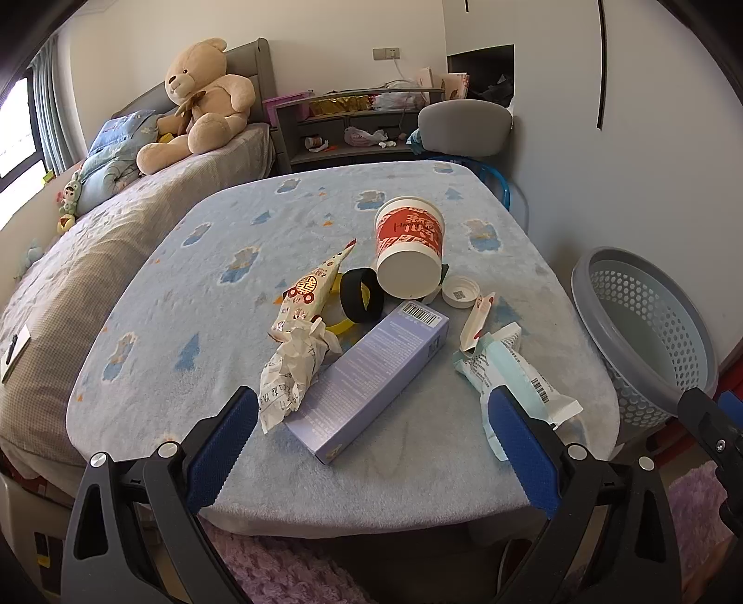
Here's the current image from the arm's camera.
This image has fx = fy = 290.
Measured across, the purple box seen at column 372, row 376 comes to 51 mm.
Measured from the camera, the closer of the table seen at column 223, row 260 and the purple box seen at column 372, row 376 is the purple box.
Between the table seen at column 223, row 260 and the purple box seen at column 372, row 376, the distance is 322 mm.
